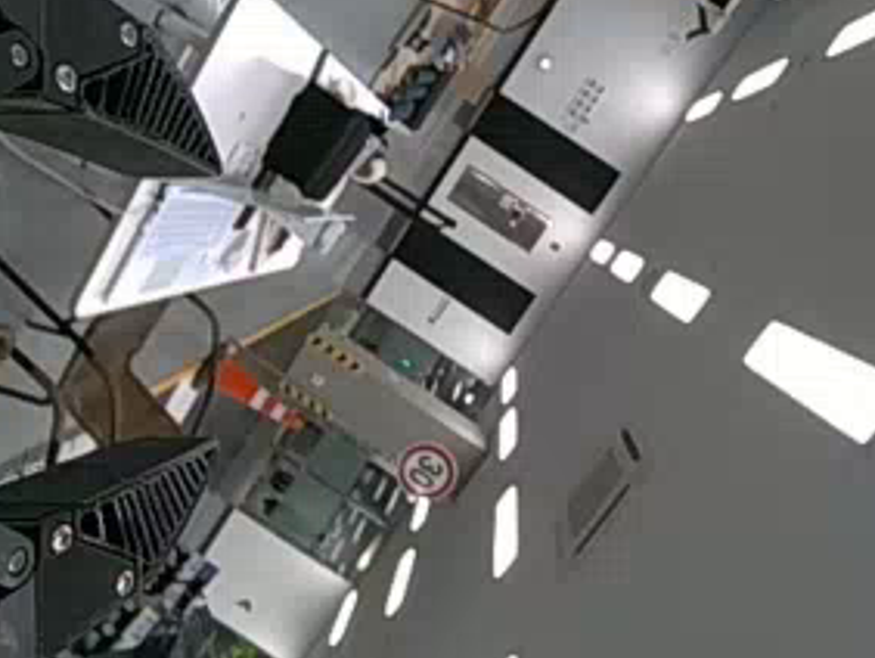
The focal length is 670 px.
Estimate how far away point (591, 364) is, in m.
6.426
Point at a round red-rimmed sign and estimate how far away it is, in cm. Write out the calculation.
Location: (426, 470)
Opposite edges: (398, 470), (457, 470)
Apparent size = 457 - 398 = 59 px
Real size ~ 44.3 cm
Depth = focal length * real size / apparent size = 670 * 44.3 / 59 = 503.1 cm
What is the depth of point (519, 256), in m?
10.488
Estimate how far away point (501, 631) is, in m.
4.468
